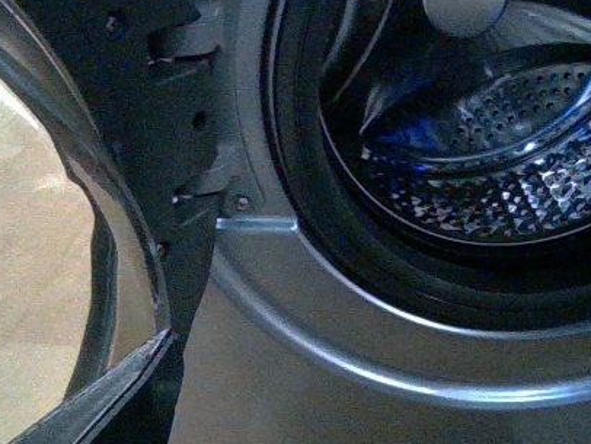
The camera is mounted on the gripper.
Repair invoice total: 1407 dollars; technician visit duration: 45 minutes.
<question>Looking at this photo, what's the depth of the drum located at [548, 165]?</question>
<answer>about 744 millimetres</answer>
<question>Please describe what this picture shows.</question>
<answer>The picture shows a close view of a grey front-loading appliance with its round door open, revealing a dark rubber seal and a shiny metal interior, with a beige floor visible at the left.</answer>
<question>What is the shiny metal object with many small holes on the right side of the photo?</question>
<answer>It is the drum of a washing machine.</answer>
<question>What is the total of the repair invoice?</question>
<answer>The repair invoice total is 1407 dollars.</answer>
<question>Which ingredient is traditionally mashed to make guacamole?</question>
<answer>Avocado</answer>
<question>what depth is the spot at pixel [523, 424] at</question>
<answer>about 496 millimetres</answer>
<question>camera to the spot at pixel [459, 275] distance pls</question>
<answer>about 458 millimetres</answer>
